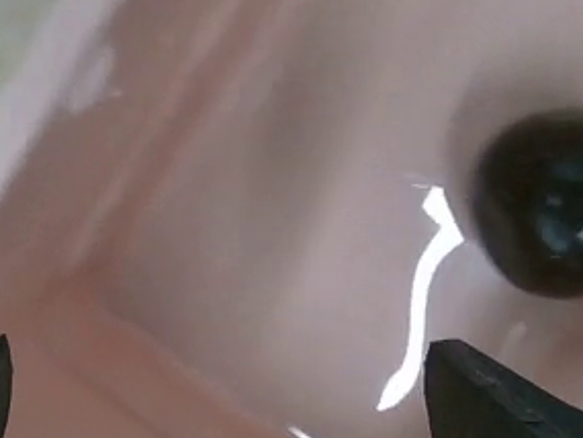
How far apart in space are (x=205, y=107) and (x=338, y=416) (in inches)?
5.42

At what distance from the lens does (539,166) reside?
26.2cm

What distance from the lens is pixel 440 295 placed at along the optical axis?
32.4 centimetres

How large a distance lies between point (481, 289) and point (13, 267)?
183mm

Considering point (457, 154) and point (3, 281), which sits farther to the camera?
point (457, 154)

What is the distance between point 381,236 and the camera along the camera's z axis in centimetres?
32.1

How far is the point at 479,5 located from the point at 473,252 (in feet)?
0.312

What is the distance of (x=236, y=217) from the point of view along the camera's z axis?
1.055 ft

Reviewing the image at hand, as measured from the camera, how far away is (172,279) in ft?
1.067

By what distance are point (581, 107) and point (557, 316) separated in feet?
0.264

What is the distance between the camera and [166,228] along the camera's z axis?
0.323 meters

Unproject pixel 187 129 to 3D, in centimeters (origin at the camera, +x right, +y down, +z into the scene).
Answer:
(-4.2, -3.5, 31.7)

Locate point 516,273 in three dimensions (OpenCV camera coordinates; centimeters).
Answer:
(7.5, 1.8, 27.3)

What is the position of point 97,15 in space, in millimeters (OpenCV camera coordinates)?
(-41, -43, 169)

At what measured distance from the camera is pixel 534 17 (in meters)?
0.309

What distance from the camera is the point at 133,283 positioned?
326 millimetres

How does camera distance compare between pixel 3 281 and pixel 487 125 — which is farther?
pixel 487 125

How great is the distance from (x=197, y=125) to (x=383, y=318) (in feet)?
0.352

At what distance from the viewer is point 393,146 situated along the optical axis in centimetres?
31.7

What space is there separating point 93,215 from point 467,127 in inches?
5.99
